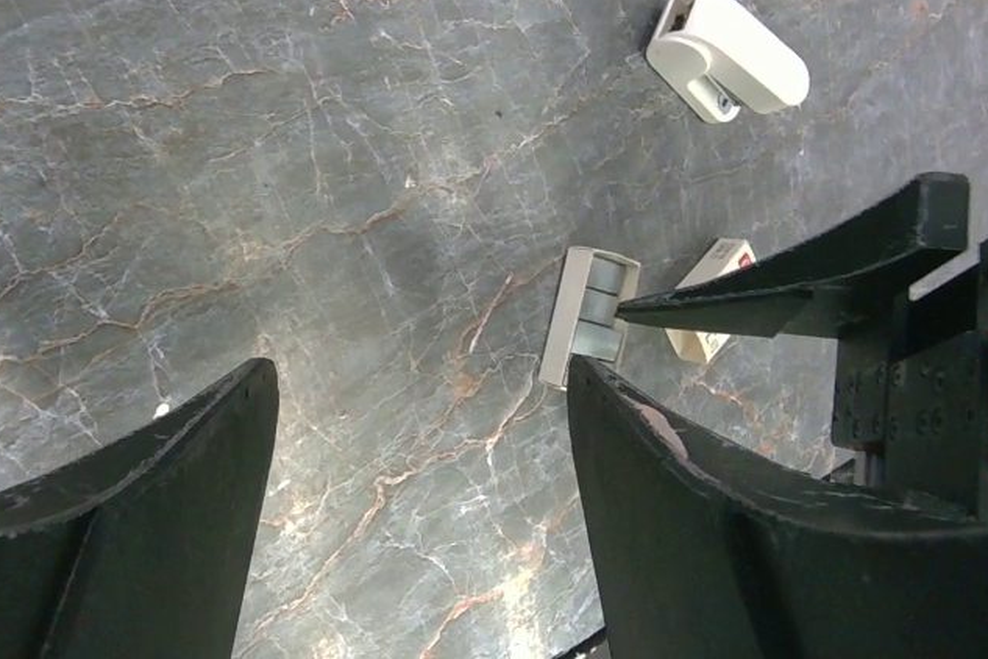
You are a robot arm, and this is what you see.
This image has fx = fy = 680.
I need the length of the whole stapler near (725, 52).
about 6.4 centimeters
